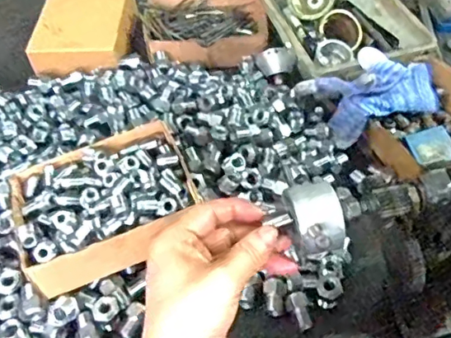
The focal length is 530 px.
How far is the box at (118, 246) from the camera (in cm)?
48.9
